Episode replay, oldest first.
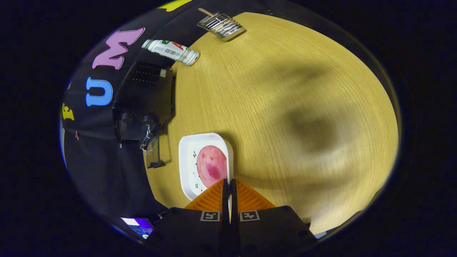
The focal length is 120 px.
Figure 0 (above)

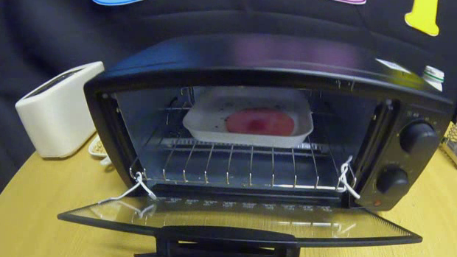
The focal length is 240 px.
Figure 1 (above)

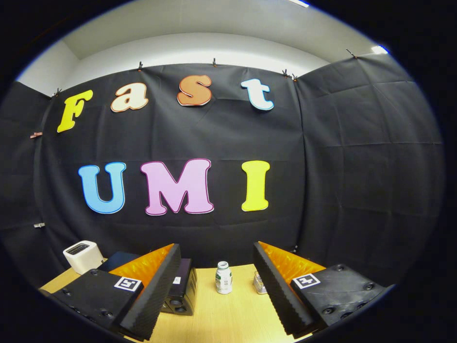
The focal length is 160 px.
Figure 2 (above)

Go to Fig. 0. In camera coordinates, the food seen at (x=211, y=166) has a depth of 18 cm.
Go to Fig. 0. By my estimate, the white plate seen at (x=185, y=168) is 23 cm from the camera.
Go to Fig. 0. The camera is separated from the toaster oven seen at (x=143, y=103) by 24 cm.
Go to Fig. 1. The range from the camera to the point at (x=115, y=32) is 60 cm.
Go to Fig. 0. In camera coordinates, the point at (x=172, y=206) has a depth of 38 cm.
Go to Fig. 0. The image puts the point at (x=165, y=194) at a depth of 42 cm.
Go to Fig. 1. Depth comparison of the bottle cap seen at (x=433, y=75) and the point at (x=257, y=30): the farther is the point at (x=257, y=30).
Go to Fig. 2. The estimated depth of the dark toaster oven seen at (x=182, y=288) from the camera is 31 cm.
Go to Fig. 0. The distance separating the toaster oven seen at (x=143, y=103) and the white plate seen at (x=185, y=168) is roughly 23 cm.
